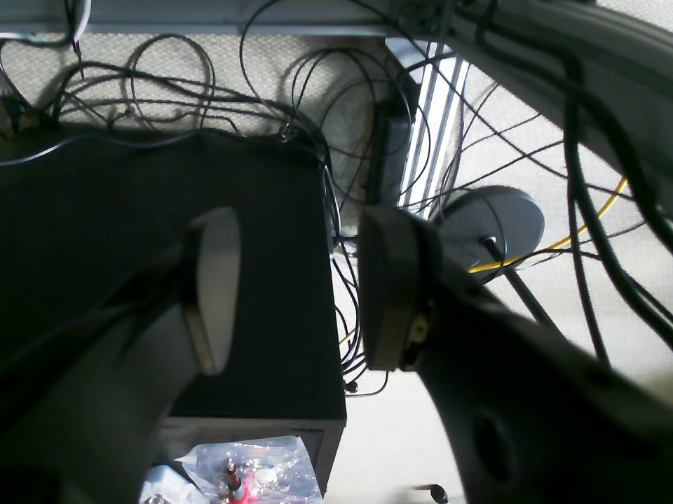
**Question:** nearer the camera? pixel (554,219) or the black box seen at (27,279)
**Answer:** The black box seen at (27,279)

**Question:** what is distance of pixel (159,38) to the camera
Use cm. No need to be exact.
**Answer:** 53 centimeters

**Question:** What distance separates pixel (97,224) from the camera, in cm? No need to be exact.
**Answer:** 40 centimeters

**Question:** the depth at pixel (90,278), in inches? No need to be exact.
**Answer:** 13 inches

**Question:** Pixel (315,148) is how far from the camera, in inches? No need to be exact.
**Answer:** 24 inches

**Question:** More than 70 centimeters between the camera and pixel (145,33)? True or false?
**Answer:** False

